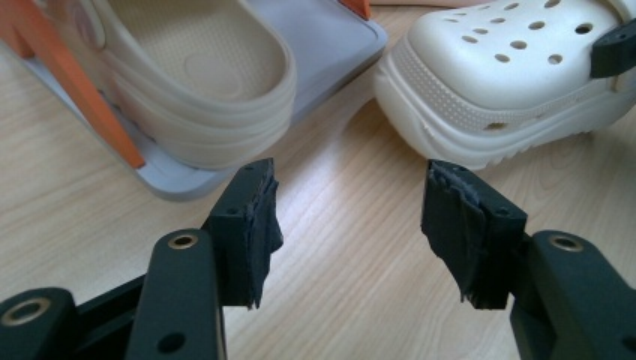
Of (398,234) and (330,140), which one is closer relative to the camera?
(398,234)

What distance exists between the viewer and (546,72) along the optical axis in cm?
17.4

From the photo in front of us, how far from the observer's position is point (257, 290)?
82 mm

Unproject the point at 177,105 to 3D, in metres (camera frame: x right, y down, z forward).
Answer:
(-0.067, -0.036, 0.155)

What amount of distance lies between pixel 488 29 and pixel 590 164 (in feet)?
0.63

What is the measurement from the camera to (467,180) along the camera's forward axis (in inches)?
3.44

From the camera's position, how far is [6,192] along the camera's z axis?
0.562 feet

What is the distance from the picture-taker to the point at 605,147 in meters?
0.30

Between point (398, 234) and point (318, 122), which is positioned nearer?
point (398, 234)

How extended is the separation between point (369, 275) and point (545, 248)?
13.6 cm

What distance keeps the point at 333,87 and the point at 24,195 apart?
20.4 centimetres

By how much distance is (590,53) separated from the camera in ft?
0.58

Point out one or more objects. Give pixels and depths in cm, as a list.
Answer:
- cream perforated clog (509, 74): 17.1 cm
- matching clog (203, 83): 18.6 cm

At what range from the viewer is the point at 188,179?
0.19m

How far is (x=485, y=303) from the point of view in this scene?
79mm

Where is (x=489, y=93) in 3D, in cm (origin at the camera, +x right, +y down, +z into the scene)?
(9.0, -4.6, 17.1)

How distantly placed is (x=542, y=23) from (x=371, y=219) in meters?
0.15
